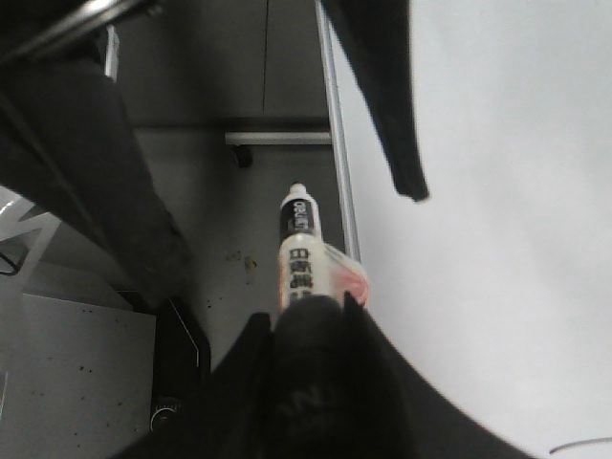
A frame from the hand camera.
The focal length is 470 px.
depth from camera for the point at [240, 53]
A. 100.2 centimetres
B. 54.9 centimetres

A. 100.2 centimetres

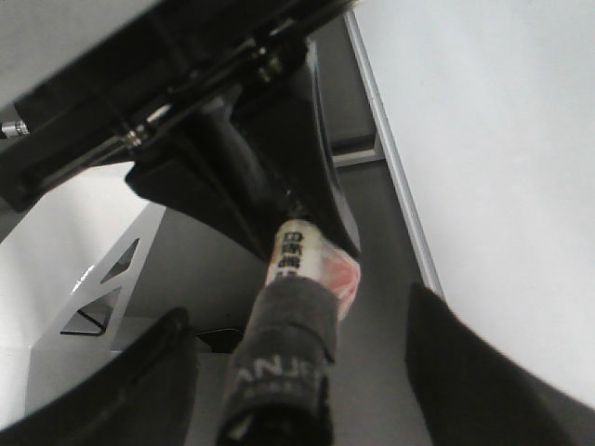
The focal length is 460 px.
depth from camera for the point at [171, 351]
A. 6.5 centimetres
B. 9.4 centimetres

B. 9.4 centimetres

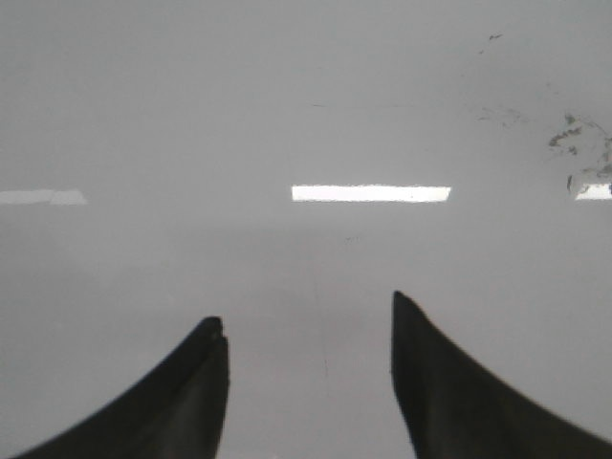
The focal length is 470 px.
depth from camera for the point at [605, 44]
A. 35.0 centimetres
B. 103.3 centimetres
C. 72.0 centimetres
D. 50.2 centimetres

A. 35.0 centimetres

